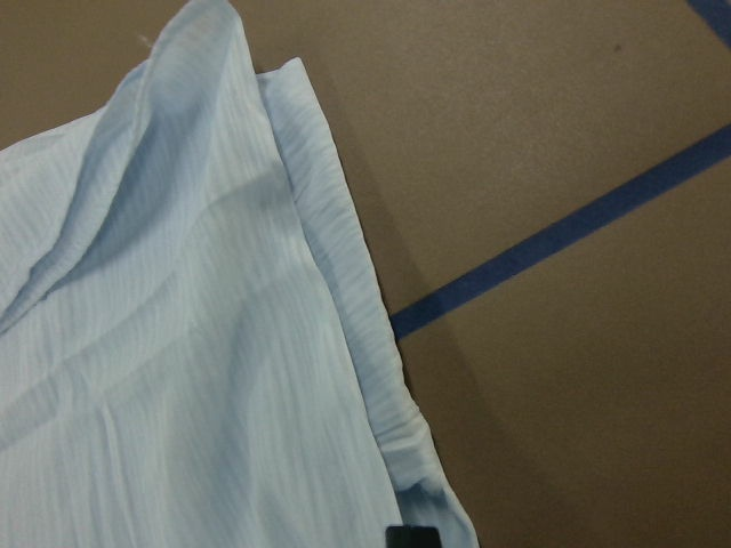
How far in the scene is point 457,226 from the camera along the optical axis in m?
0.208

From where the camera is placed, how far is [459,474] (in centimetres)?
19.0

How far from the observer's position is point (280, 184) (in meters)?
0.224

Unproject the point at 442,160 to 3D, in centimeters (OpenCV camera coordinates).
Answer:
(3.1, -4.6, 21.5)

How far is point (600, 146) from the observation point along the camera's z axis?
0.196 m

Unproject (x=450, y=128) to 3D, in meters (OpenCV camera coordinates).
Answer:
(0.034, -0.059, 0.217)

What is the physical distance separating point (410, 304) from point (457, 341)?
2.3cm

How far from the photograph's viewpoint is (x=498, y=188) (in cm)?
20.6

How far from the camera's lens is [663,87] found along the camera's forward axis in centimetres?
19.3

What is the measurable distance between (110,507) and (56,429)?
0.049 metres

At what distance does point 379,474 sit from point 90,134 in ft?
0.742

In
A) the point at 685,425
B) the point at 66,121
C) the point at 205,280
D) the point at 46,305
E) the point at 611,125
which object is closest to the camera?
the point at 685,425

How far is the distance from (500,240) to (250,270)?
0.102 metres

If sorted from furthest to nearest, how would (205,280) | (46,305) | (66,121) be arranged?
(66,121), (46,305), (205,280)

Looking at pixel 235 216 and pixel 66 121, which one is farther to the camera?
pixel 66 121

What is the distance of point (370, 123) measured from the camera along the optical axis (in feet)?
0.753

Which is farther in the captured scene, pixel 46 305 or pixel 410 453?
pixel 46 305

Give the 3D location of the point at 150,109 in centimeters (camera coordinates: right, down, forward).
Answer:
(-10.4, -7.8, 25.4)

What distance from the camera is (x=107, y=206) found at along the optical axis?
0.267 meters

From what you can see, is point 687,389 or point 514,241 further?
point 514,241

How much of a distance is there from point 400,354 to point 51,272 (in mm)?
190

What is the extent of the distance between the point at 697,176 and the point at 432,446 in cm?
13.3

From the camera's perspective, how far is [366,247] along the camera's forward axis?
213 millimetres
